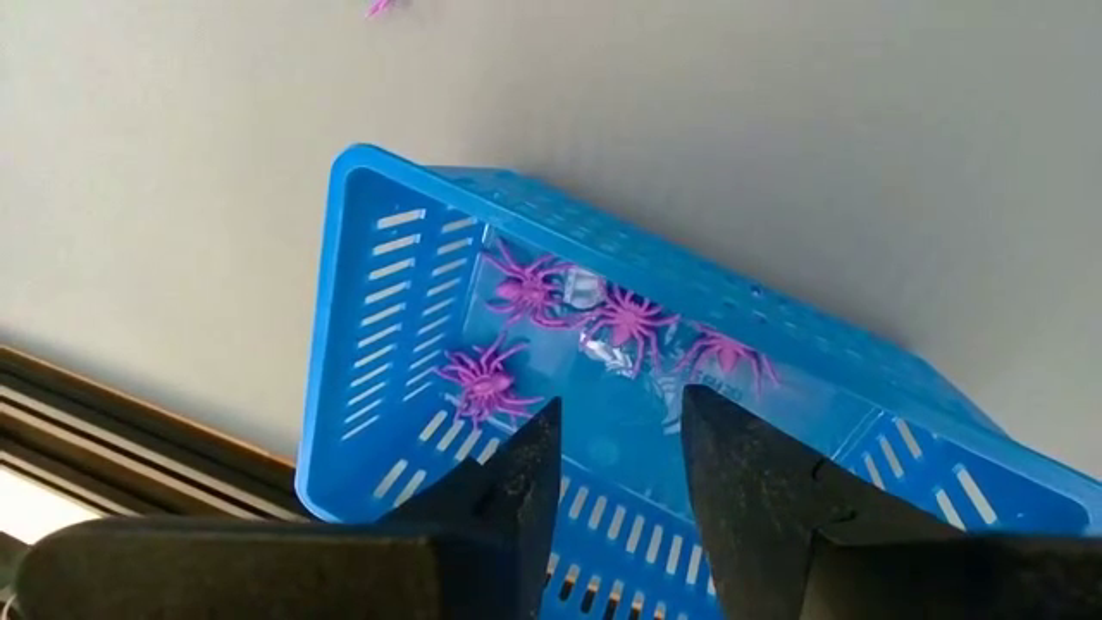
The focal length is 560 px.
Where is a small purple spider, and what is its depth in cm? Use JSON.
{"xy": [632, 317], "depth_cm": 16.7}
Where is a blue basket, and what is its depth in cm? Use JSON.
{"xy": [422, 321], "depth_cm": 16.9}
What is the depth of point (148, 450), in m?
0.261
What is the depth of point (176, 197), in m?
0.209
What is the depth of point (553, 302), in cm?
17.4
